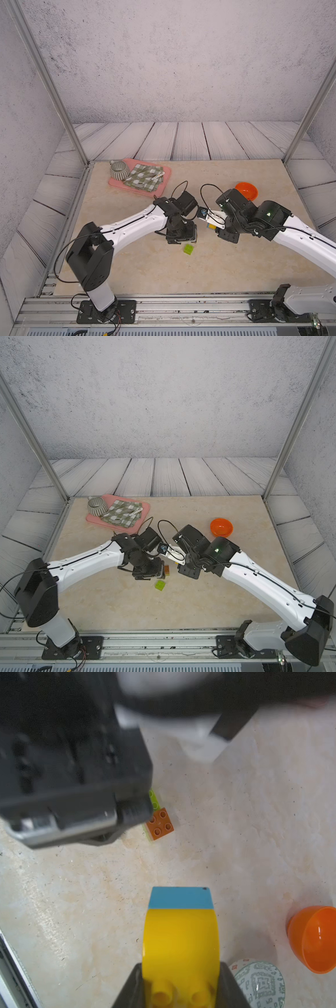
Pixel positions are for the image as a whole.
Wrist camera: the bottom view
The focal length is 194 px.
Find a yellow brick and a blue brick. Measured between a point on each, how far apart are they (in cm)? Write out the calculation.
Yellow brick: at (180, 936), depth ~ 7.9 cm
Blue brick: at (181, 897), depth ~ 9.4 cm
Gap across the image ~ 1.1 cm
Depth gap = 9.4 - 7.9 = 1.5 cm
Total distance = sqrt(gap across the image**2 + depth gap**2) = sqrt(1.1**2 + 1.5**2) = 1.9 cm
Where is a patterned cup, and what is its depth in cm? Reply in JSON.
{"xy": [260, 987], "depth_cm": 30.6}
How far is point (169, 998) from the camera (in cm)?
7.4
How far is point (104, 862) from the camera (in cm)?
26.8
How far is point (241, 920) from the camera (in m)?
0.344
